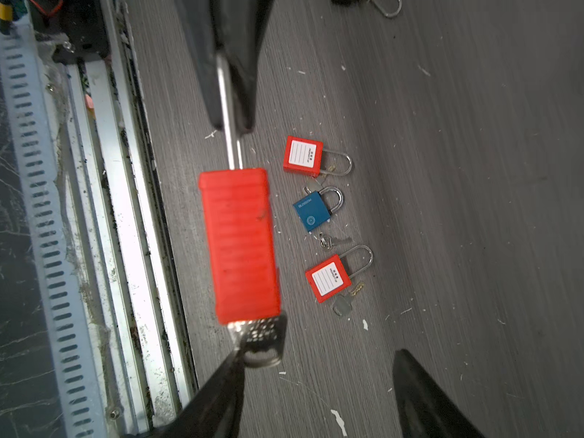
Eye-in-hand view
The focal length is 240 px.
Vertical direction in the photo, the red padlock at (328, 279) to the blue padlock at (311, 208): up.
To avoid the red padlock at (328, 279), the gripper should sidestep left.
